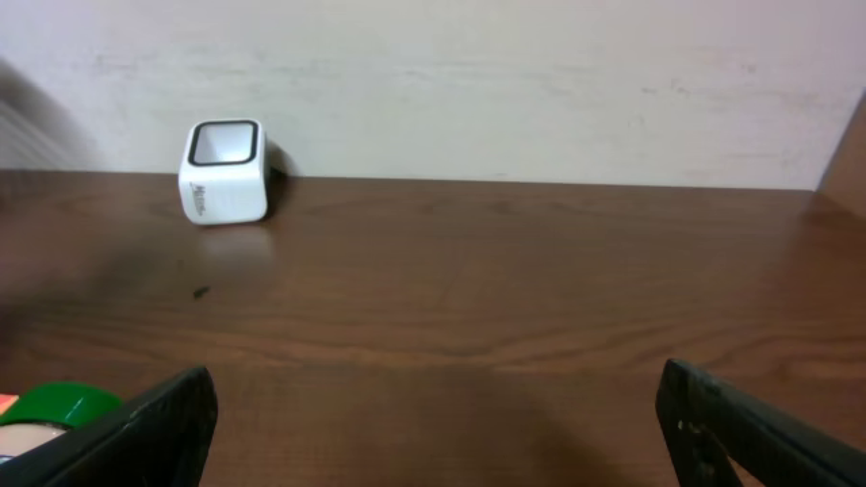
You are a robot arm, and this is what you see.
- distance, fingertips to the green lid: 8.4 in
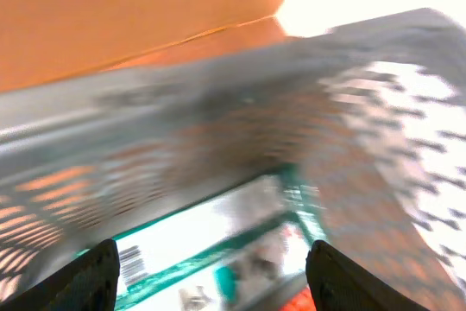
- distance, fingertips to the barcode: 9.6 in
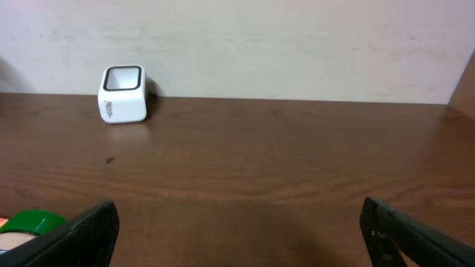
- distance, fingertips to the white barcode scanner: 17.7 in
